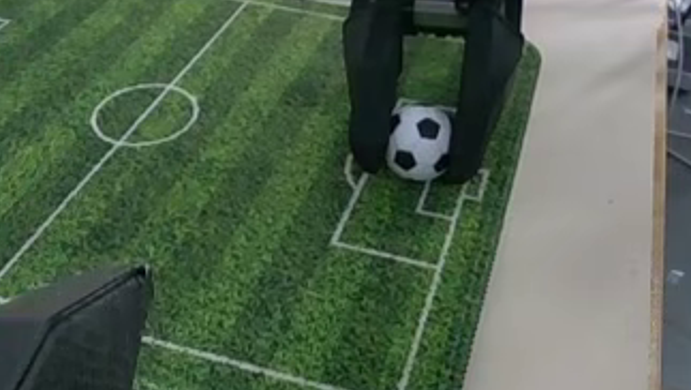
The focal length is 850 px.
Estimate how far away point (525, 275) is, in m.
0.218
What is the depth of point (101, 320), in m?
0.087
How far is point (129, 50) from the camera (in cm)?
29.5
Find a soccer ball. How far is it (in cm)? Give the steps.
Location: (422, 127)
Edge pixels: (419, 106), (419, 181)
Size in pixels = 181 - 106 = 75 px
Real size: about 2.1 cm
Distance from the camera = focal length * real size / size in pixels = 850 * 2.1 / 75 = 23.8 cm
